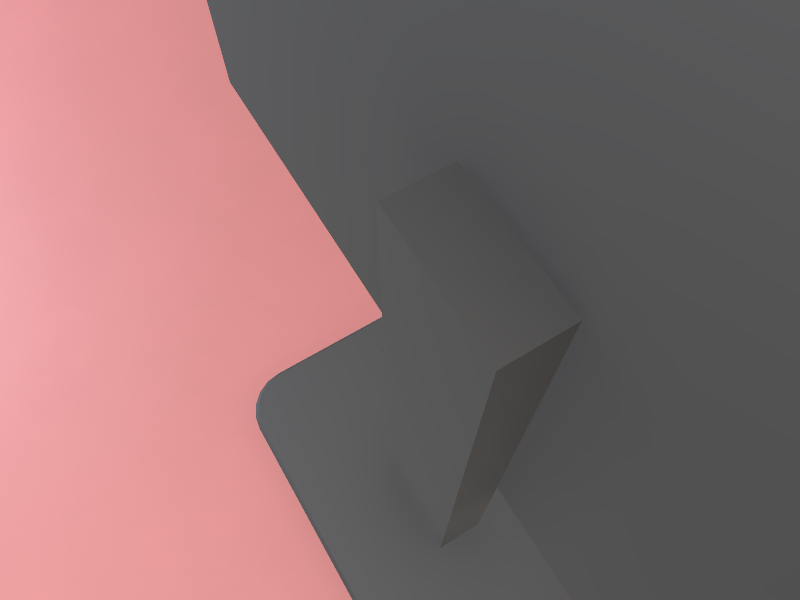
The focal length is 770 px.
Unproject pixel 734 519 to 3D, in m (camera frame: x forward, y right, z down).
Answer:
(0.169, 0.073, 0.048)

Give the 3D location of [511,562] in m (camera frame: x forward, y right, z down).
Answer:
(0.418, 0.061, 0.143)

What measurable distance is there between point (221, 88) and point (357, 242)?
275 millimetres

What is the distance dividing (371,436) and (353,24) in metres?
0.273

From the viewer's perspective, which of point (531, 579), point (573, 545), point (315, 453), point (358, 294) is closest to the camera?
point (573, 545)

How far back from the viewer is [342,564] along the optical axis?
1.370ft

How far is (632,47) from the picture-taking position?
12.4 cm

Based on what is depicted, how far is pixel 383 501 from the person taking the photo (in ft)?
1.419

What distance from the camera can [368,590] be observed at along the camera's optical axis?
412 mm

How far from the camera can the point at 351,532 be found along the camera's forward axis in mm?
425

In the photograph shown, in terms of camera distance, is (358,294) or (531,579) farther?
(358,294)

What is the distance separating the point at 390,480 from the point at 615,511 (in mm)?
221

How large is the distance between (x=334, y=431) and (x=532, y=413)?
0.728ft

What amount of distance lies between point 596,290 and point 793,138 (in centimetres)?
7.4

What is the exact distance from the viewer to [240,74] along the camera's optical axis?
41.9 centimetres

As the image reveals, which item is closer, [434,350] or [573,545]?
[434,350]

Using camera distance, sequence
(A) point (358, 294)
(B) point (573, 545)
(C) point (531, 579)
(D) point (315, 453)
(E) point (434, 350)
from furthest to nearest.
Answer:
(A) point (358, 294), (D) point (315, 453), (C) point (531, 579), (B) point (573, 545), (E) point (434, 350)

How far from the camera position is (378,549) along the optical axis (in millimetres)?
421

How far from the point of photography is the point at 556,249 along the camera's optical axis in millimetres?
182

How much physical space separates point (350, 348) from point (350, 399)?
3.3 centimetres

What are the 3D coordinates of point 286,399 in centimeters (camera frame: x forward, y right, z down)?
(45.9, -6.8, 5.9)

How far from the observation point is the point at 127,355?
48.2cm
